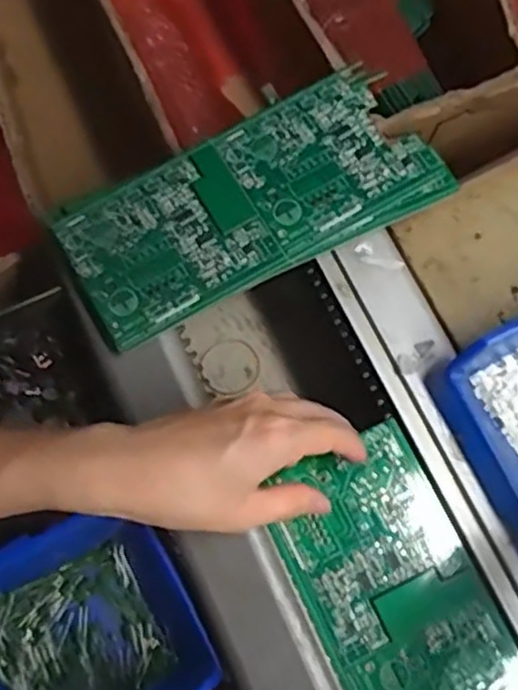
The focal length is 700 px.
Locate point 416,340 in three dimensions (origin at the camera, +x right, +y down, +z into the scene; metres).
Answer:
(0.094, -0.002, 0.420)

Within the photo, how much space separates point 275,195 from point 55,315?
0.161 metres

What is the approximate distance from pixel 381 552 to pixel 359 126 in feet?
0.831

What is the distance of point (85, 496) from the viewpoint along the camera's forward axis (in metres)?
0.327

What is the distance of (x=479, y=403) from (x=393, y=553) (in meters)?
0.098

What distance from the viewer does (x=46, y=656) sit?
41.3 centimetres

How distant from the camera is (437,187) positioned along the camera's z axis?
423mm

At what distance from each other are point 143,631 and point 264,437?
0.567 feet

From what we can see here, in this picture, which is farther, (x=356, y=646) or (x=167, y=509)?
(x=356, y=646)

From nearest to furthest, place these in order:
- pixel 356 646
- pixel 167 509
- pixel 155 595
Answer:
pixel 167 509 → pixel 356 646 → pixel 155 595

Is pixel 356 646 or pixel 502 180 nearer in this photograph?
pixel 356 646

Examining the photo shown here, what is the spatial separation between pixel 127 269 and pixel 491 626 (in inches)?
11.26

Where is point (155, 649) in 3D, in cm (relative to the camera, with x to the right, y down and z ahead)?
(-6.2, 18.2, 41.6)

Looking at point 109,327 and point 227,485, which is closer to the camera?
point 227,485

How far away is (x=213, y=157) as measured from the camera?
431mm

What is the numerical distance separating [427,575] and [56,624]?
221mm

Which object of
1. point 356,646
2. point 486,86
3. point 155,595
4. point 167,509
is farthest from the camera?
point 486,86

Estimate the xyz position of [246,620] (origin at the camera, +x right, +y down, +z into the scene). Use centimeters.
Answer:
(-0.7, 14.9, 37.6)

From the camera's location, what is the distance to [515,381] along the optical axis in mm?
406

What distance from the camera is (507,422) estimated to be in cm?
40.4

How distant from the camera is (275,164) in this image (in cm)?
42.9

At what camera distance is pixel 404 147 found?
0.428m

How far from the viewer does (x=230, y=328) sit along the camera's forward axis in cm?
53.8
